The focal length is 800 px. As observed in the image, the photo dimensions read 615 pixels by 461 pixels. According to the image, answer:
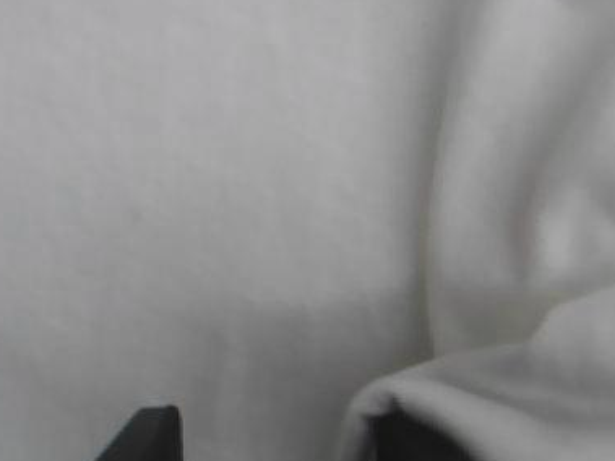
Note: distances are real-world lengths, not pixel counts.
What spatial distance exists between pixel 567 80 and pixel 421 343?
47mm

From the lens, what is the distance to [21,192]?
0.136 meters

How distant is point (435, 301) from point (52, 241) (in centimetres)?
6.6

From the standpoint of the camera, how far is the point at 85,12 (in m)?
0.125

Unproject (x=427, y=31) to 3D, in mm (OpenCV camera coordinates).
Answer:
(17, -29, 119)

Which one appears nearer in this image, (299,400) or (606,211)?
(606,211)

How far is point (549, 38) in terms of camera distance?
0.386 ft

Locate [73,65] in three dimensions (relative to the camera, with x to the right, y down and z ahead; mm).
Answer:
(-37, -26, 128)

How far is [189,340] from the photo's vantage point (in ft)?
0.458

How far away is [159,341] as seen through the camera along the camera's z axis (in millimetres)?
141

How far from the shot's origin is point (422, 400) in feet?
0.379

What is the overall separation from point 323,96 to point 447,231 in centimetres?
2.8

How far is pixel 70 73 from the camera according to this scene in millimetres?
128

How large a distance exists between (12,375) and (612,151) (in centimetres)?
10.9

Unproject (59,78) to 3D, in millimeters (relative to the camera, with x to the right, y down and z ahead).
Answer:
(-40, -25, 129)

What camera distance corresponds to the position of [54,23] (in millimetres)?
126

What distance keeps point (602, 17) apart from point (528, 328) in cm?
4.5

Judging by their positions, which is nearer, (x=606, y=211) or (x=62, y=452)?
(x=606, y=211)

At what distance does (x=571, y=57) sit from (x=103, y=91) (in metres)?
0.071

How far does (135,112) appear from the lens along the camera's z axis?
129 millimetres
